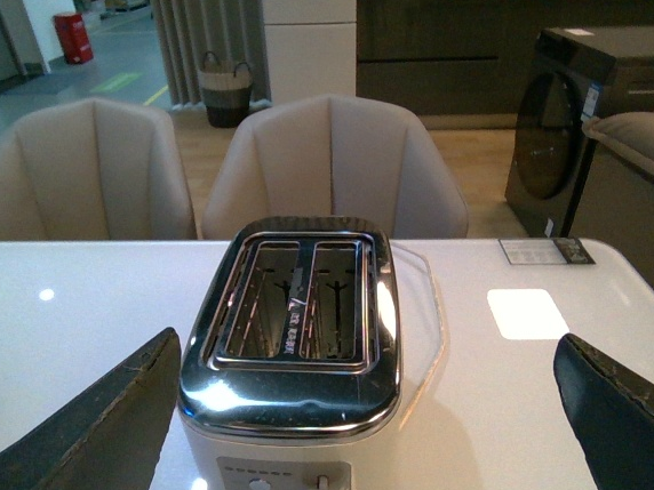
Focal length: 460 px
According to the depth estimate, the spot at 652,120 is 1.341 m from the camera.
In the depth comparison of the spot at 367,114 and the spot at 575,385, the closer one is the spot at 575,385.
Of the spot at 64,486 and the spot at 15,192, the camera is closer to the spot at 64,486.
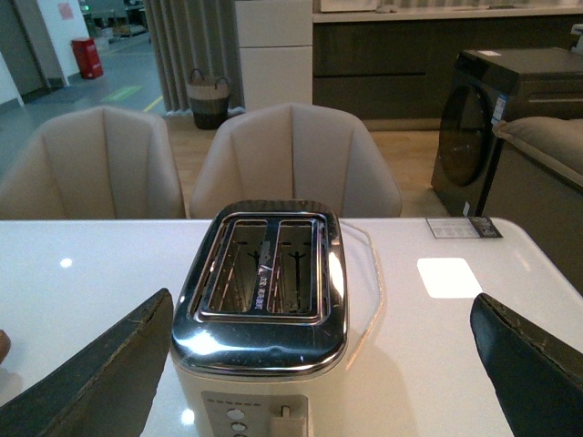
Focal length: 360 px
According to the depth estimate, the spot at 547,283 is 0.608 m from the camera.
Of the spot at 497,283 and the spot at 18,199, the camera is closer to the spot at 497,283.
